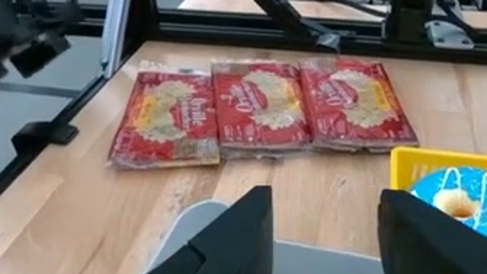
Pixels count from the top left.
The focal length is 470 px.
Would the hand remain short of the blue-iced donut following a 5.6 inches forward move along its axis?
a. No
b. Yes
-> b.
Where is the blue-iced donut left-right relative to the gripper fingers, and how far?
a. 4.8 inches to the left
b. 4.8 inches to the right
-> b.
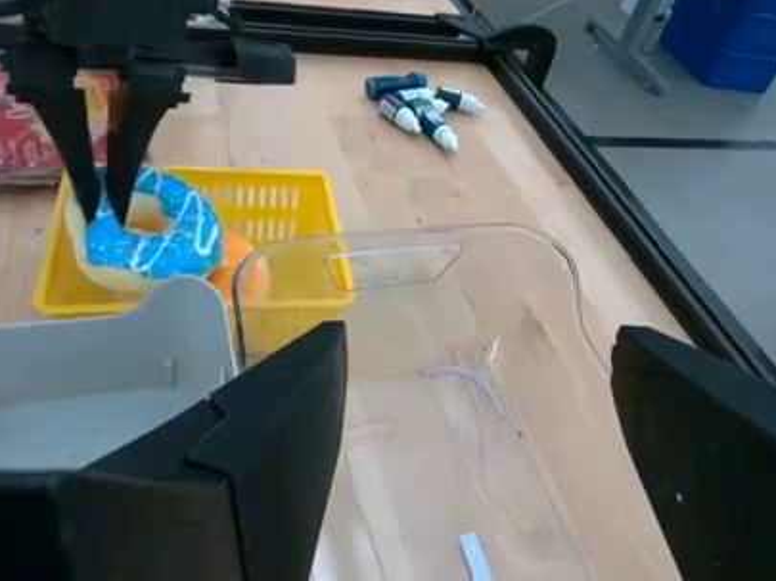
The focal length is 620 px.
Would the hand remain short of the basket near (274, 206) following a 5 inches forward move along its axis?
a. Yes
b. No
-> a.
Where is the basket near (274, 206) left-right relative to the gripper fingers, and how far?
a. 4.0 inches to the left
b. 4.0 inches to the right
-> a.
